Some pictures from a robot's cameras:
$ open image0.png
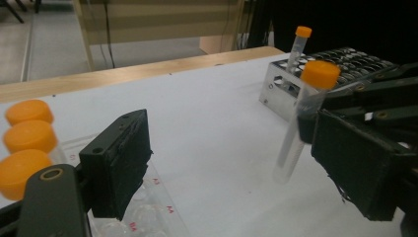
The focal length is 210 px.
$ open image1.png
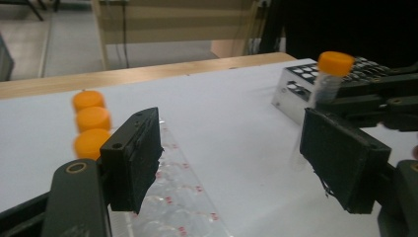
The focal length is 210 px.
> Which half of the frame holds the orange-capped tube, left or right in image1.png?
left
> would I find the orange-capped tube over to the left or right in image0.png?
left
